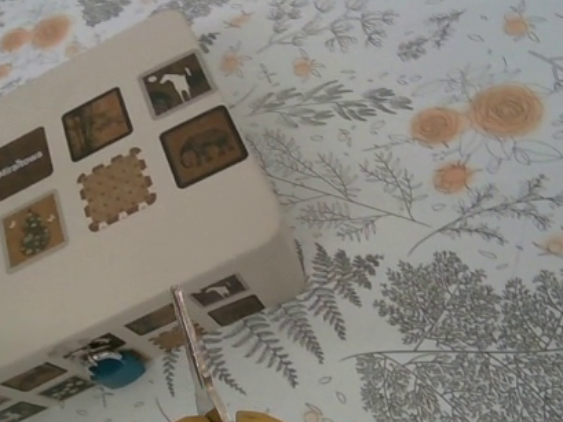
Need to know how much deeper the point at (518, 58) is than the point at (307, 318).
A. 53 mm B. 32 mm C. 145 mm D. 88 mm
A
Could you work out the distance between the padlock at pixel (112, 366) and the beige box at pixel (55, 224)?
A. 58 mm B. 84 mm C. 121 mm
B
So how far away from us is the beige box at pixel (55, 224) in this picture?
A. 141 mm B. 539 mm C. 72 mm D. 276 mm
D
